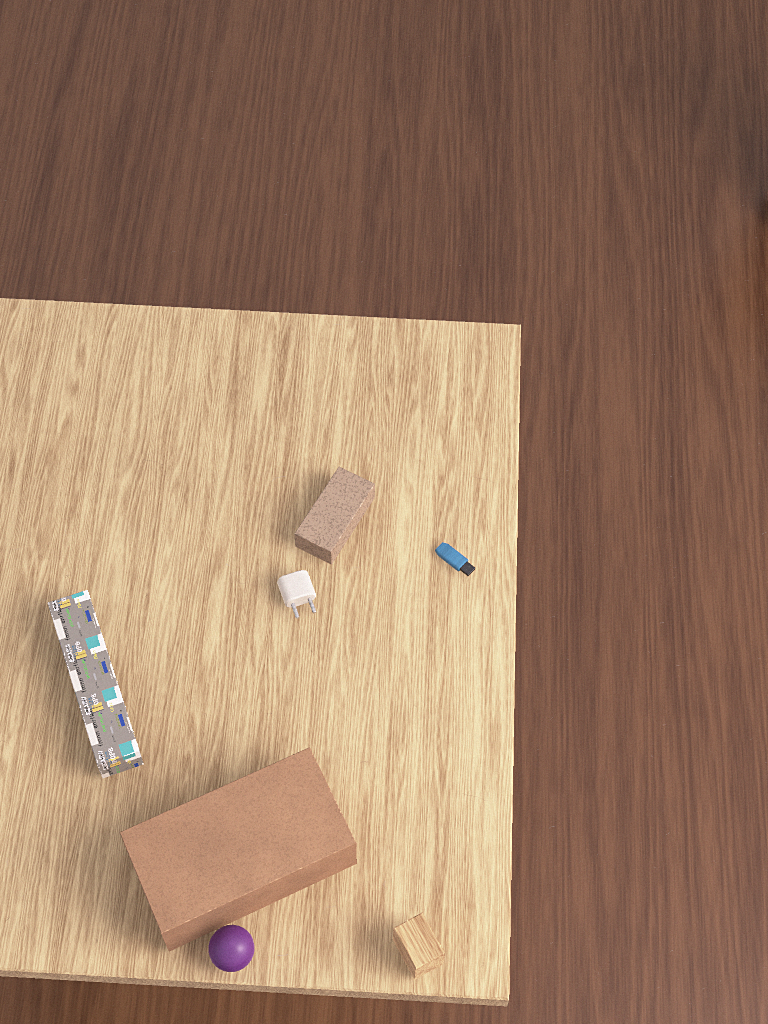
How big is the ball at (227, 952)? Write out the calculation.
Actual span ≈ 4.2 cm
Opposite edges: (215, 965), (247, 932)
Span in the image = √((247 − 215)² + (965 − 932)²) = 46 px
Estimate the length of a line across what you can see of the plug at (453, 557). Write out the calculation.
Actual span ≈ 4.6 cm
Opposite edges: (438, 546), (471, 571)
Span in the image = √((471 − 438)² + (571 − 546)²) = 41 px
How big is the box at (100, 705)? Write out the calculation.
Actual span ≈ 19.7 cm
Opposite edges: (66, 596), (122, 771)
Span in the image = √((122 − 66)² + (771 − 596)²) = 184 px
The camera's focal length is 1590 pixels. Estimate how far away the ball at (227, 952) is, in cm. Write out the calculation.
Depth = focal length × actual span ÷ span in the image = 1590 × 4.2 ÷ 46 = 145.2 cm
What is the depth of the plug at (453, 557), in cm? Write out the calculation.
Depth = focal length × actual span ÷ span in the image = 1590 × 4.6 ÷ 41 = 178.4 cm
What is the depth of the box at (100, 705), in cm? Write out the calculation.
Depth = focal length × actual span ÷ span in the image = 1590 × 19.7 ÷ 184 = 170.2 cm
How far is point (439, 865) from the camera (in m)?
1.579
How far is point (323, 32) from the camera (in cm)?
308.4
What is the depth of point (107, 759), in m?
1.589
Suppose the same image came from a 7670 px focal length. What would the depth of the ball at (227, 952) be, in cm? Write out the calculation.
Depth = focal length × actual span ÷ span in the image = 7670 × 4.2 ÷ 46 = 700.3 cm
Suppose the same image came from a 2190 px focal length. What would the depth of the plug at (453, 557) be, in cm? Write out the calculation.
Depth = focal length × actual span ÷ span in the image = 2190 × 4.6 ÷ 41 = 245.7 cm
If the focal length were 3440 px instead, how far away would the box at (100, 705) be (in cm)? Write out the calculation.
Depth = focal length × actual span ÷ span in the image = 3440 × 19.7 ÷ 184 = 368.3 cm
